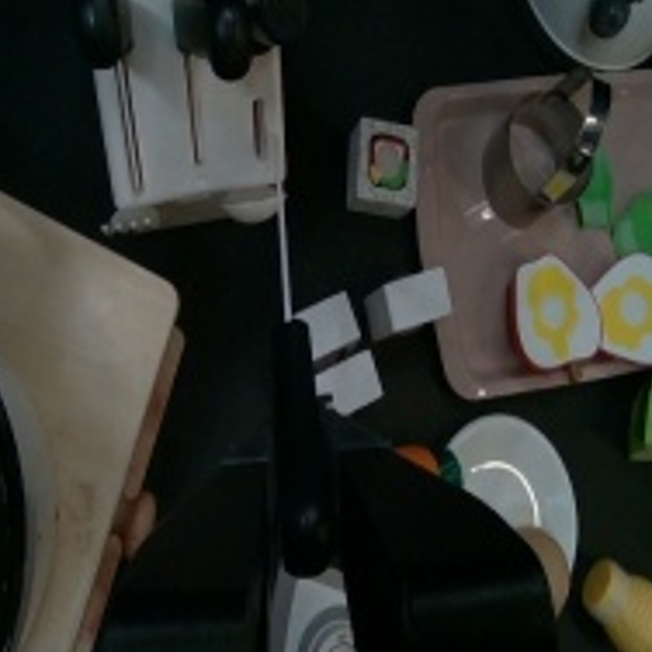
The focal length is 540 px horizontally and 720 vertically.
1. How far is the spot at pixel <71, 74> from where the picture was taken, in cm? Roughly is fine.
Roughly 31 cm
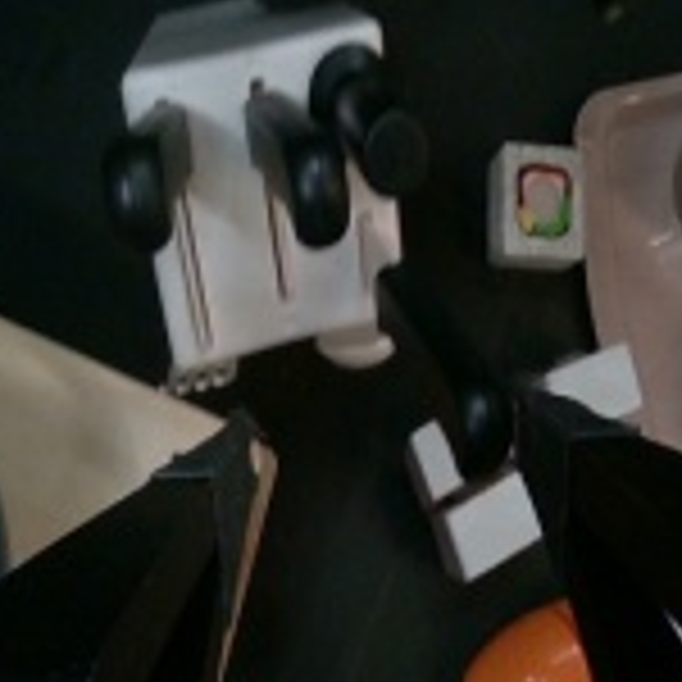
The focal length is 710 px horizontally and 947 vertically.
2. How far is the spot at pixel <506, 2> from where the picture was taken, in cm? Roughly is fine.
Roughly 34 cm
